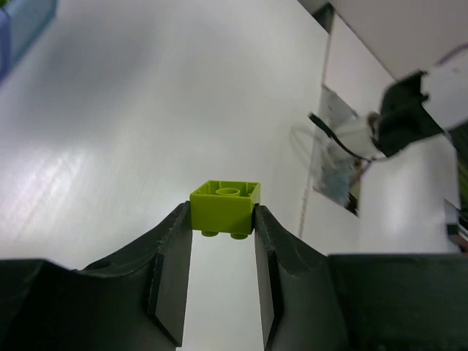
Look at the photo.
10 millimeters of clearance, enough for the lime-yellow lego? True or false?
False
